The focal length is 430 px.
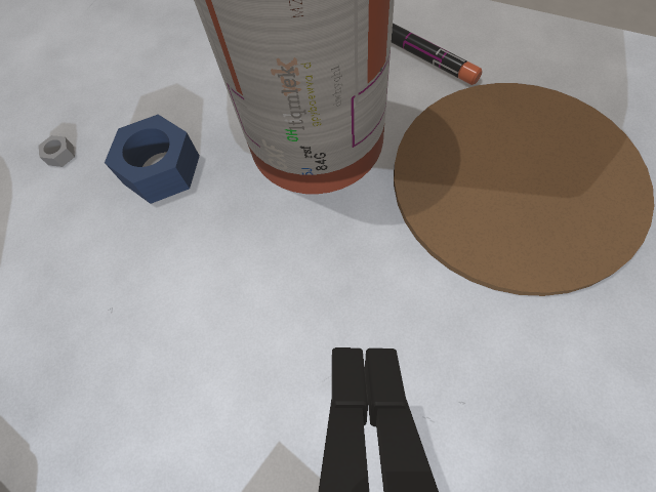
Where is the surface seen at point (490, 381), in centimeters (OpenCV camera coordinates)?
(5.7, 4.8, 15.2)

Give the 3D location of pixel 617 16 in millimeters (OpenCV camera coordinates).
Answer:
(990, -783, 1468)

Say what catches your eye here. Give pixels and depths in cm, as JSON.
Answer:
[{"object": "nut", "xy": [148, 146], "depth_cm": 19.9}, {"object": "pen", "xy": [436, 55], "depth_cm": 21.0}, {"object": "coaster", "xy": [523, 189], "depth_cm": 17.9}]

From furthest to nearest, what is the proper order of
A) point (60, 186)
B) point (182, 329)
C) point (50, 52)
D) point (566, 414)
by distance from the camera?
point (50, 52), point (60, 186), point (182, 329), point (566, 414)

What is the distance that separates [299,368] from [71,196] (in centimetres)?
13.4

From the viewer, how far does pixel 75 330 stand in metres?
0.17

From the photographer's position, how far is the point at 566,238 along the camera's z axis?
168 mm

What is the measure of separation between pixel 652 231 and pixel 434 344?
0.10 meters

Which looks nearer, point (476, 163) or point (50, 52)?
point (476, 163)

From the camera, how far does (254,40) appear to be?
0.12m

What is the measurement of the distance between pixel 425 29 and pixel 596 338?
0.565ft

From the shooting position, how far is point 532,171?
18.2 centimetres

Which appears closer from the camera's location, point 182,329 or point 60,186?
point 182,329

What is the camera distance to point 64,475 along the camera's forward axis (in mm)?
148

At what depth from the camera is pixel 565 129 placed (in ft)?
0.62

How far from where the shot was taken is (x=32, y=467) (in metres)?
0.15

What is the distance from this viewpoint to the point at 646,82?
0.20m

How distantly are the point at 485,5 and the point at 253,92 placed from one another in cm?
16.5
